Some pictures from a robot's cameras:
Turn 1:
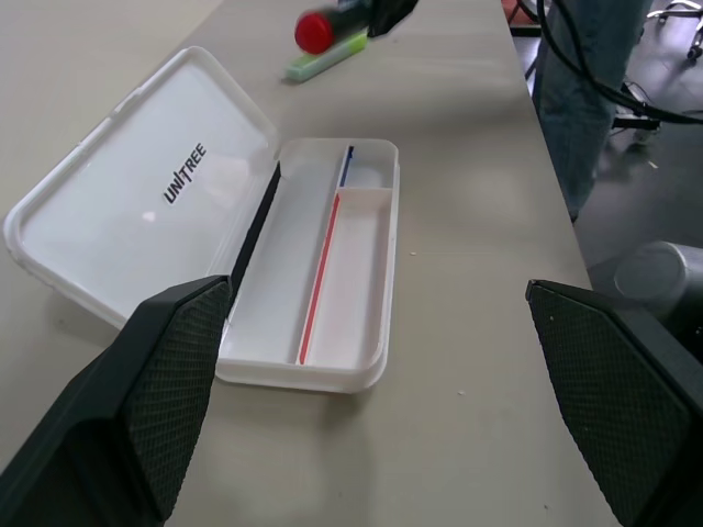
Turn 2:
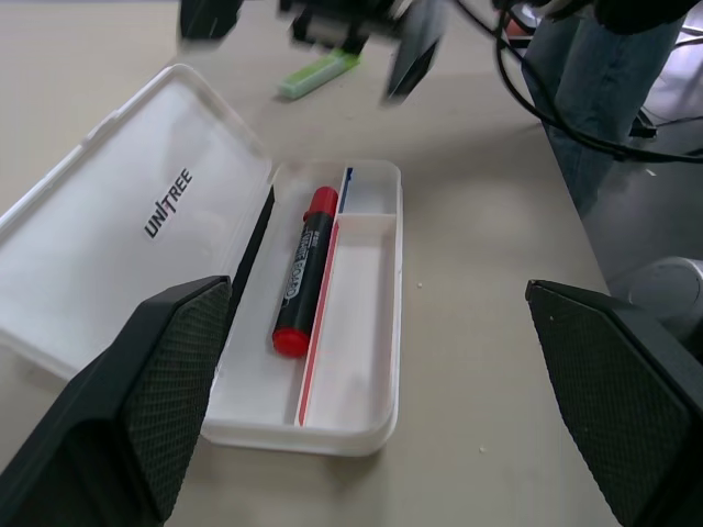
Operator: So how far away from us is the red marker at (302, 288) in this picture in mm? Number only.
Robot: 208
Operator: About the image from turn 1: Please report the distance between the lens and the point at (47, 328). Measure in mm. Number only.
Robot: 223
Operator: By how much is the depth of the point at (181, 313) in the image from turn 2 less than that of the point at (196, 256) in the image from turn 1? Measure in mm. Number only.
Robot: 141
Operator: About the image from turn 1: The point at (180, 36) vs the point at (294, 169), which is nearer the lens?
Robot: point at (294, 169)
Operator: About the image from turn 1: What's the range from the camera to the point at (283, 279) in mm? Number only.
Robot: 234
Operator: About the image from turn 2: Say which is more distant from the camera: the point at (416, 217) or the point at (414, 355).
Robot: point at (416, 217)
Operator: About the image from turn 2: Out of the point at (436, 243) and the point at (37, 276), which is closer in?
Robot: point at (37, 276)
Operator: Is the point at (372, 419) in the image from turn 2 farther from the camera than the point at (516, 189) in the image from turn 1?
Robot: nope
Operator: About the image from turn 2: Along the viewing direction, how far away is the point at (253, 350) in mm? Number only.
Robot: 198
